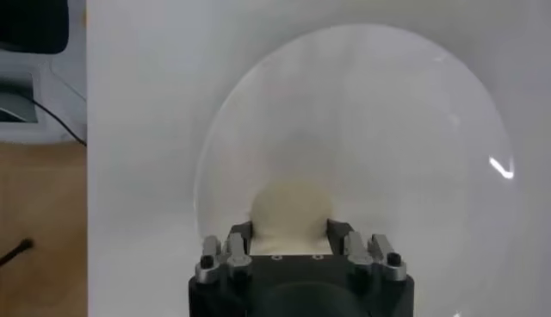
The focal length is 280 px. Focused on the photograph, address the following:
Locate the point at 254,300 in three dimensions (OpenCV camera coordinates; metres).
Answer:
(-0.011, 0.063, 0.131)

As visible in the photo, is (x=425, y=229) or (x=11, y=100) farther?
(x=11, y=100)

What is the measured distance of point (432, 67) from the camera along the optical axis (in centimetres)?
25.9

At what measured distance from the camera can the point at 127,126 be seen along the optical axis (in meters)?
0.248

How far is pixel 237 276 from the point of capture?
5.76 inches

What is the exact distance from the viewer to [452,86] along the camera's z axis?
264mm

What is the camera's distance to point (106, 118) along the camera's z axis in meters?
0.246

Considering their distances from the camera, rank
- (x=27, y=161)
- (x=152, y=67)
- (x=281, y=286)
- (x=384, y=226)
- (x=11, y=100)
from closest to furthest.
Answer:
(x=281, y=286), (x=152, y=67), (x=384, y=226), (x=11, y=100), (x=27, y=161)

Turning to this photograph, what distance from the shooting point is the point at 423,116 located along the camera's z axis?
0.278 m

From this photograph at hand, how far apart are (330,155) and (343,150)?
0.048 feet

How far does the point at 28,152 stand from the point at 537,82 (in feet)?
4.059

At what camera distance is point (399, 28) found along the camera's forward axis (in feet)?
0.824

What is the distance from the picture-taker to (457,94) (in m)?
0.266

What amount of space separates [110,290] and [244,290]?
18.4cm

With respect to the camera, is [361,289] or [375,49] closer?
[361,289]

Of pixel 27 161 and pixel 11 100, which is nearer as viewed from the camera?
pixel 11 100

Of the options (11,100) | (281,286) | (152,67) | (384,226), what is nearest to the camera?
(281,286)

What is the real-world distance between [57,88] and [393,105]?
79.3 cm

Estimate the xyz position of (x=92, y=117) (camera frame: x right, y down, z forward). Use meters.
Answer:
(-0.161, -0.040, 0.245)

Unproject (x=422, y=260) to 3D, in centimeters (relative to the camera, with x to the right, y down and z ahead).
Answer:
(14.8, 9.9, 28.9)

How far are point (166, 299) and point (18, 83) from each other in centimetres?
74.6

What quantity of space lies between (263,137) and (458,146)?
0.644 ft

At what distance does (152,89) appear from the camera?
24.9cm
